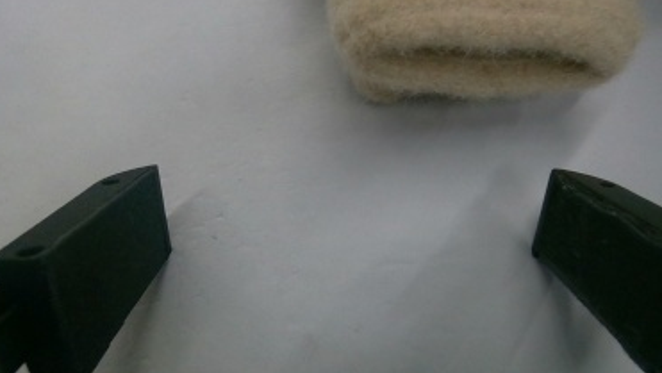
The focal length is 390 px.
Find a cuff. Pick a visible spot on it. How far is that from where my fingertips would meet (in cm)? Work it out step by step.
Where the fingertips would meet: at (343, 176), depth ≈ 10.8 cm
Cuff: at (484, 33), depth ≈ 8.4 cm
Forward = object depth − fingertip depth = 8.4 − 10.8 = -2.4 cm
Right of the fingertips ≈ 3.0 cm
Down from the fingertips ≈ -3.0 cm
Total distance = √(forward² + right² + down²) = √((-2.4)² + 3.0² + (-3.0)²) = 4.9 cm
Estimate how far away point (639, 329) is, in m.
0.061
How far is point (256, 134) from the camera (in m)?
0.110
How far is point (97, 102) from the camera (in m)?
0.114
